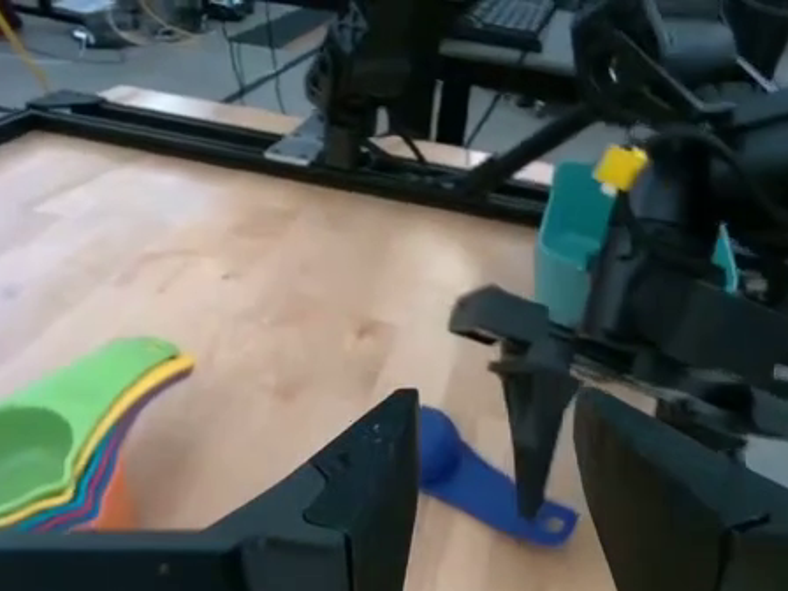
How far must the end effector move forward until its tips are level with the blue cup located at x=479, y=489 (mm)?
Answer:
180 mm
Based on the hand-eye camera, up or down to aim at the blue cup located at x=479, y=489?
Answer:
Down
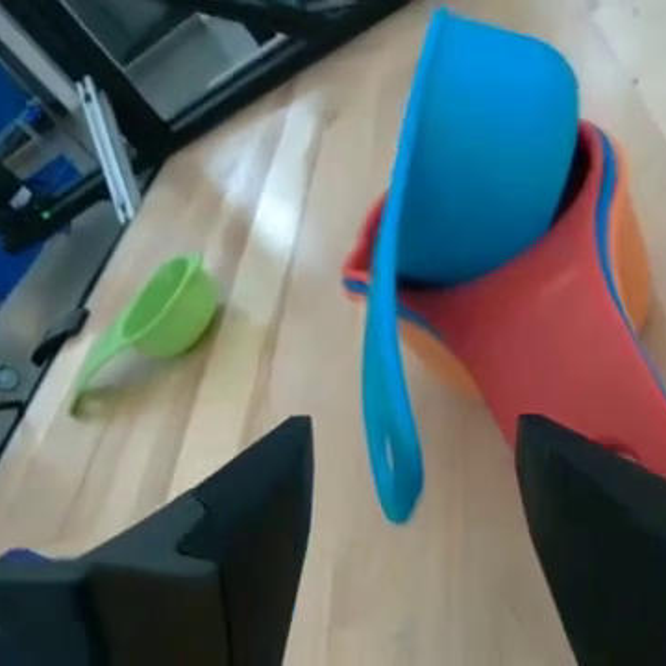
How far must the end effector move forward until its tips are level with the top cup located at x=472, y=156 (mm)?
Answer:
44 mm
Based on the hand-eye camera, up or down to aim at the top cup located at x=472, y=156?
Answer:
Up
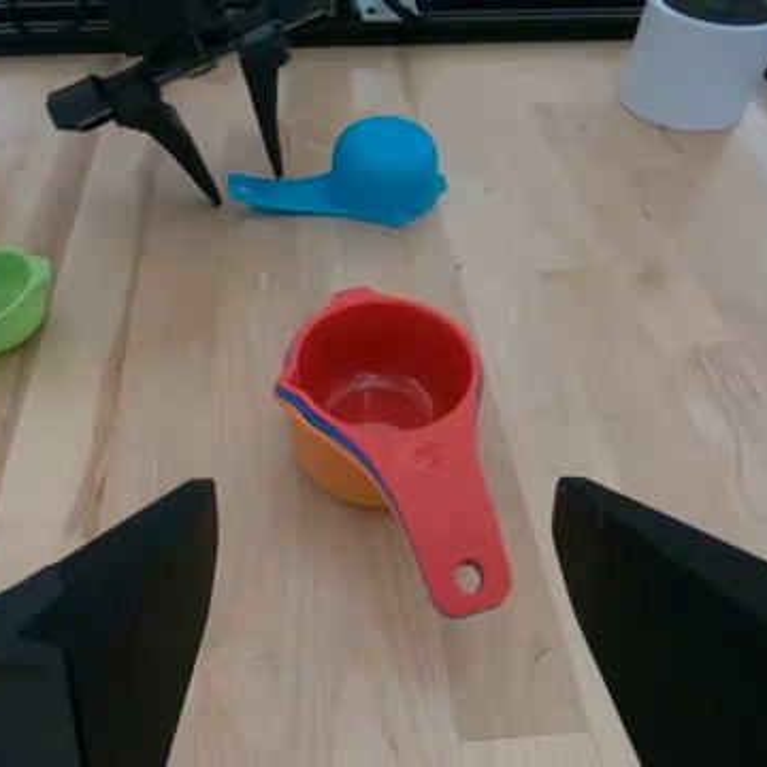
How far must the end effector move forward until its tips are level with the red cup located at x=382, y=384 (mm)?
Answer:
206 mm
